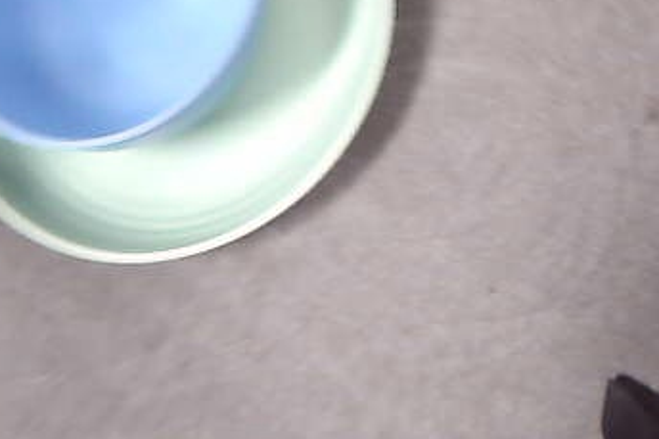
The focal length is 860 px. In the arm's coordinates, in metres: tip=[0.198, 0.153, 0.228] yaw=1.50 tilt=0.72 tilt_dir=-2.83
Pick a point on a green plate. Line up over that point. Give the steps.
Green plate: at (171, 196)
Spot straight below the gripper: (465, 435)
Offset right in the picture ≈ -0.114 m
Offset up in the picture ≈ 0.095 m
Picture right, in the arm's axes = (cos(yaw), sin(yaw)) = (cos(1.50), sin(1.50)) = (0.071, 0.997)
Picture up, in the arm's axes = (-sin(yaw), cos(yaw)) = (-0.997, 0.071)
Move = offset right × picture right + offset up × picture up = -0.114 × (0.071, 0.997) + 0.095 × (-0.997, 0.071) = (-0.103, -0.107) m
Target = tip + move = (0.198, 0.153) + (-0.103, -0.107) = (0.095, 0.046) m
Length of the move = √((-0.103)² + (-0.107)²) = 0.149 m
Lined up to begin with (within 0.02 m)? 0.149 ≥ 0.02, so no
